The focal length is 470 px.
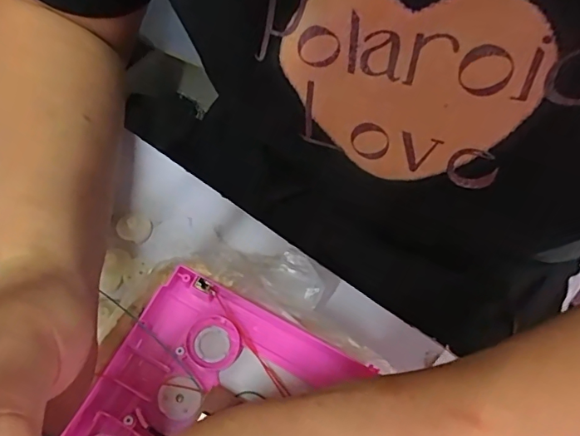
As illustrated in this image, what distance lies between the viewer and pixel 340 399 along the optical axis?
0.559 ft

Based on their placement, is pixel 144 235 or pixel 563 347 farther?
pixel 144 235

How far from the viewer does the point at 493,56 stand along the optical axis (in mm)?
187

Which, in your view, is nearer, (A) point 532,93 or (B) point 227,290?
(A) point 532,93

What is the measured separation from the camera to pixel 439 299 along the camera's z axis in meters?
0.348

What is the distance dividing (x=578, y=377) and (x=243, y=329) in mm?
155

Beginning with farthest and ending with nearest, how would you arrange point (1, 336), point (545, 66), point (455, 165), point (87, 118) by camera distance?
point (87, 118) > point (455, 165) > point (545, 66) > point (1, 336)

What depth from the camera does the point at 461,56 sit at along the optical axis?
19.2 cm

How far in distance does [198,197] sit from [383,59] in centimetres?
17.5

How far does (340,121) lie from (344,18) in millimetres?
46

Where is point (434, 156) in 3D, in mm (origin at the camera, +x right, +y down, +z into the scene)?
(61, -25, 219)

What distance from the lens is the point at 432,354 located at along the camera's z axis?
1.020 ft

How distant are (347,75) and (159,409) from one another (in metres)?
0.190

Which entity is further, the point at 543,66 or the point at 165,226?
the point at 165,226

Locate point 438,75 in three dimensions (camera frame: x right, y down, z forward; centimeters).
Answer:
(5.6, -5.4, 20.0)

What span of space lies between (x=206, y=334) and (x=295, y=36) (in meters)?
0.161

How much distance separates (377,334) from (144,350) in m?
0.149

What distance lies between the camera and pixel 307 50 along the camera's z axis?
0.212m

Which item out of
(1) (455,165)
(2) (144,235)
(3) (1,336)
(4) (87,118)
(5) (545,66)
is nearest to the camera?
(3) (1,336)

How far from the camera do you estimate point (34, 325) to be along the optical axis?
14.3cm

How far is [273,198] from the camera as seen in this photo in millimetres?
345

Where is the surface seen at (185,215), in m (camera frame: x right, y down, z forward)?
(-0.075, 0.000, 0.331)

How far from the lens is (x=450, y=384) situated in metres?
0.173
